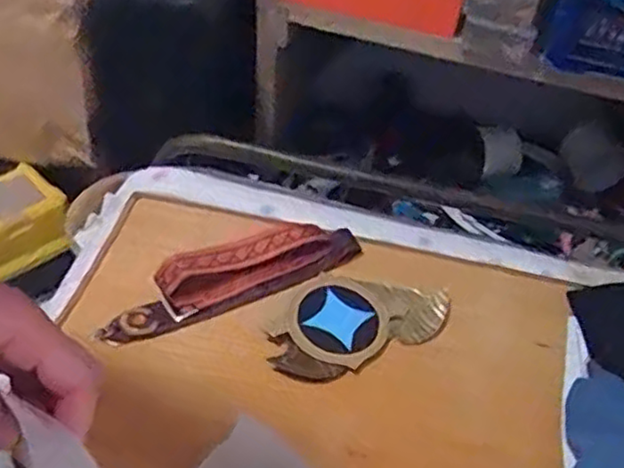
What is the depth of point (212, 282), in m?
0.752
